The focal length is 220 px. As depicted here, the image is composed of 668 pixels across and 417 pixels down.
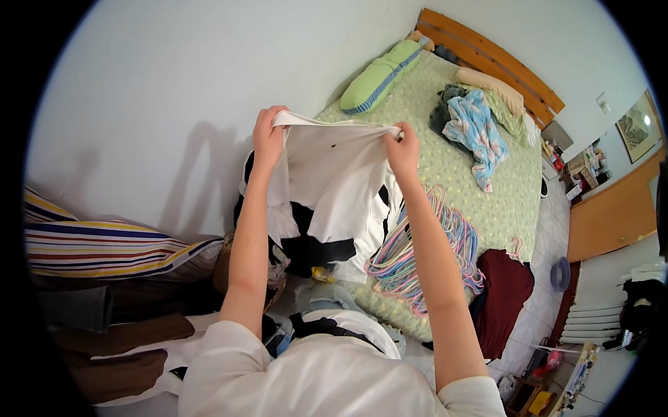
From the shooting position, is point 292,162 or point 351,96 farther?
point 351,96

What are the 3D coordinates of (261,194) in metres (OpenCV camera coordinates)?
(-0.147, -0.025, 0.343)

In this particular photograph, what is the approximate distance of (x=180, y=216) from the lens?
1.890ft

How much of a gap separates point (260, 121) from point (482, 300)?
3.415 ft

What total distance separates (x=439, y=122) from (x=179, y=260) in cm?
132.3

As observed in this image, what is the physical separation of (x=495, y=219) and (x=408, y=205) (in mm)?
901

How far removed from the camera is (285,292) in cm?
127.1

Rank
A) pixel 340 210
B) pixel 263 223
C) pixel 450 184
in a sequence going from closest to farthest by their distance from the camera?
1. pixel 263 223
2. pixel 340 210
3. pixel 450 184

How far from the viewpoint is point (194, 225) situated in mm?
669

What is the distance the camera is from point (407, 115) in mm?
1102

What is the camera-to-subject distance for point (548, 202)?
1699 mm

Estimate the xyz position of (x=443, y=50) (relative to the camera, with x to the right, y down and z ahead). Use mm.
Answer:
(840, -1412, 1398)

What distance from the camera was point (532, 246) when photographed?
3.067 feet

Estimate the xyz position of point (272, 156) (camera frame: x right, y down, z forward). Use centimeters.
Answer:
(-13.1, -8.9, 34.5)

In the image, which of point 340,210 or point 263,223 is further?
point 340,210

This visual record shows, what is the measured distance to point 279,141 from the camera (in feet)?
1.143

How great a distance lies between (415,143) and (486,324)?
3.074 ft

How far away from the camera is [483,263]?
2.722 feet

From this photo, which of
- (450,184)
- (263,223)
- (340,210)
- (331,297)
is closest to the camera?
(263,223)

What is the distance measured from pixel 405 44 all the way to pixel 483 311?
184.7 centimetres

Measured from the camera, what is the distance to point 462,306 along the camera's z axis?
266 millimetres

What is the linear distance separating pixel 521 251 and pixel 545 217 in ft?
4.828
